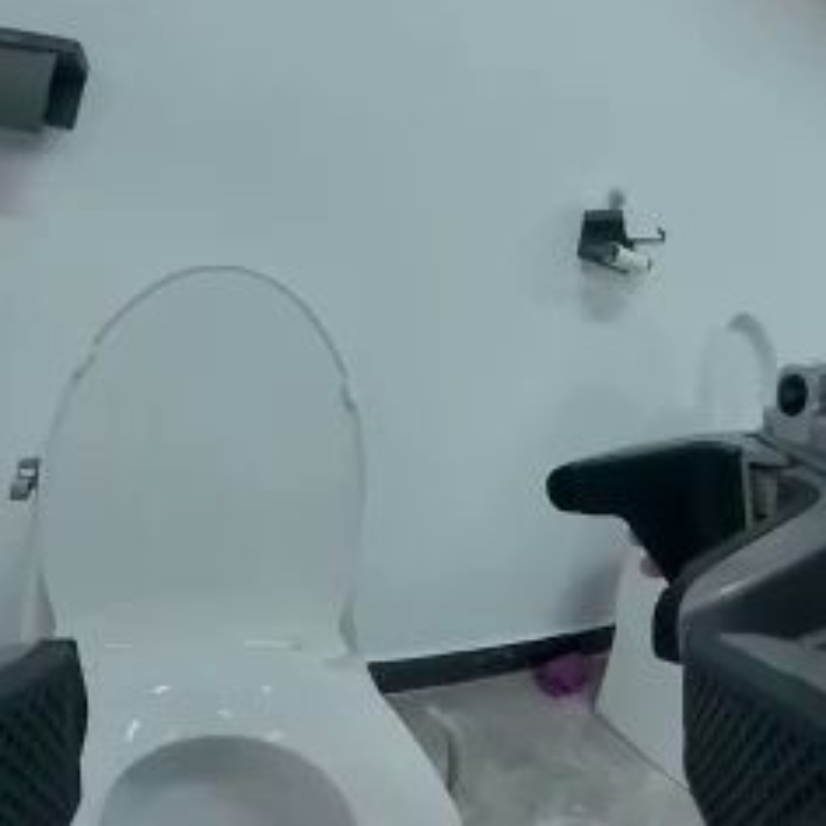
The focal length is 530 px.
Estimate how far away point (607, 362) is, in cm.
117.2
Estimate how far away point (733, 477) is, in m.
0.212
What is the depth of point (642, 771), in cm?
88.6
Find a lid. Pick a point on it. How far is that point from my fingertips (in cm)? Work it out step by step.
Where the fingertips would meet: at (428, 620), depth ≈ 11.0 cm
Lid: at (201, 463), depth ≈ 54.8 cm
Ahead = object depth - fingertip depth = 54.8 - 11.0 = 43.8 cm
Right of the fingertips ≈ -21.4 cm
Down from the fingertips ≈ 4.0 cm
Total distance = sqrt(ahead^2 + right^2 + down^2) = sqrt(43.8^2 + (-21.4)^2 + 4.0^2) = 48.9 cm
